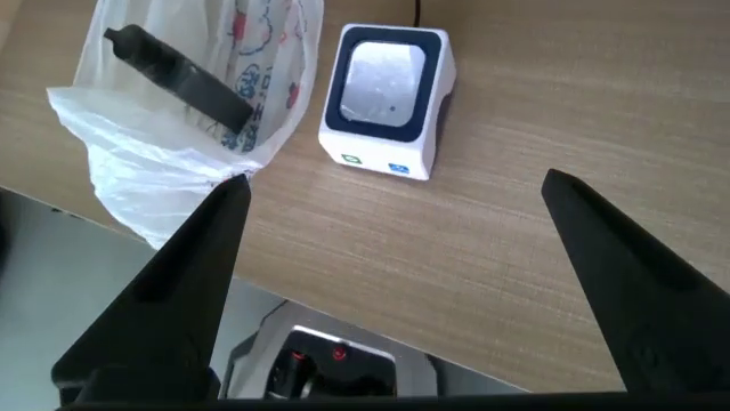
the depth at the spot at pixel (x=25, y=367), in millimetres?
Somewhere near 1350 mm.
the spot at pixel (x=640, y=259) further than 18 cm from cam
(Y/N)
N
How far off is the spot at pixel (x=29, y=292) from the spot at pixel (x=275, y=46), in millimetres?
I'd say 1635 mm.
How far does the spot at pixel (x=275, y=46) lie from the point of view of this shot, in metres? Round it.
Around 0.42 m.
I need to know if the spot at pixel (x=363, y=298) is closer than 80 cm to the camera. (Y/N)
Y
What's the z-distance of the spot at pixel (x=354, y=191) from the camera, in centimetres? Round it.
Estimated at 36 cm.
